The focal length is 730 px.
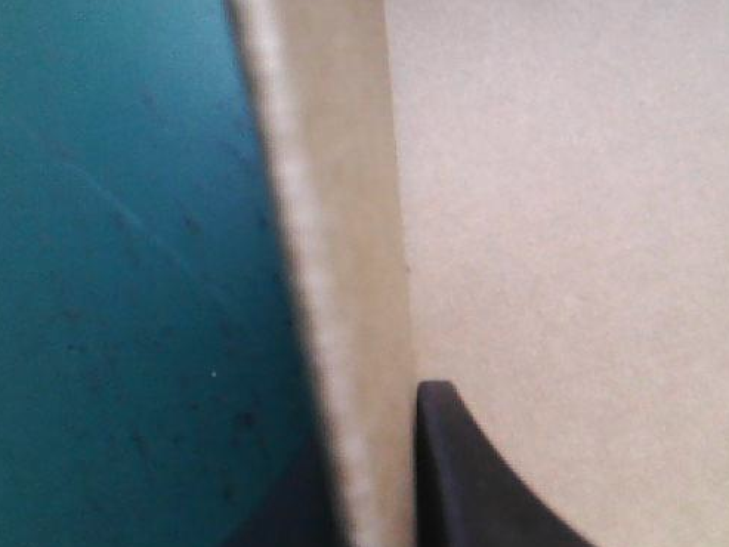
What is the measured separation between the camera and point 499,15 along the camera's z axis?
17.8cm

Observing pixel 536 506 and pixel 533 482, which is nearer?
pixel 536 506

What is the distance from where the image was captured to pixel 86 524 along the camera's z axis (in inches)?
7.81

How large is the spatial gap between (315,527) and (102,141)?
0.136 metres

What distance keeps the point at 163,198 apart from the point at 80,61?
0.128ft

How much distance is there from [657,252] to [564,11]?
65 mm

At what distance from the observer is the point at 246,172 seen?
0.186m

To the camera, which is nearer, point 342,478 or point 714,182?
point 342,478

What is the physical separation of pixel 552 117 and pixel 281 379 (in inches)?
3.80

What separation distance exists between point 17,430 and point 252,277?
72 mm

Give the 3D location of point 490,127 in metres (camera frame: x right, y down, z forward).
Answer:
(0.032, -0.037, 0.182)

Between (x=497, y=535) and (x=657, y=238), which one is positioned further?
(x=657, y=238)

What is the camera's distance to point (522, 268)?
187 millimetres

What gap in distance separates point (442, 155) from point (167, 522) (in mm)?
120

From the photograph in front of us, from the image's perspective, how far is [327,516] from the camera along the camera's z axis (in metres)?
0.080

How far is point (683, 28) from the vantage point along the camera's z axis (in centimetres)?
17.8

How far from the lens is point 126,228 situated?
0.616 feet

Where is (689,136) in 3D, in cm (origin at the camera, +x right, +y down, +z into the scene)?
(8.2, -3.5, 18.2)

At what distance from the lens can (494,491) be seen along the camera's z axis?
0.273 ft

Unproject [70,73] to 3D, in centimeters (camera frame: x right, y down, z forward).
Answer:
(-7.3, -5.0, 18.3)

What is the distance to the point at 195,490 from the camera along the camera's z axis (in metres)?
0.197
